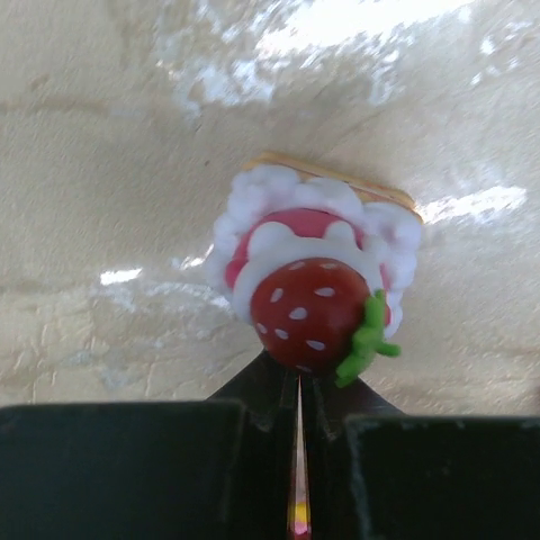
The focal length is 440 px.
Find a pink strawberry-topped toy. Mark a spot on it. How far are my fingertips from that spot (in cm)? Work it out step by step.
Where the fingertips would meet: at (299, 330), depth ≈ 14.9 cm
Pink strawberry-topped toy: at (311, 261), depth ≈ 9.9 cm
Ahead = object depth - fingertip depth = 9.9 - 14.9 = -5.0 cm
Right of the fingertips ≈ 0.3 cm
Down from the fingertips ≈ -2.1 cm
Straight-line distance = √(ahead² + right² + down²) = √((-5.0)² + 0.3² + (-2.1)²) = 5.4 cm
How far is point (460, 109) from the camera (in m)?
0.12
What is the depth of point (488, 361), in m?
0.15
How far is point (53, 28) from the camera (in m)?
0.12
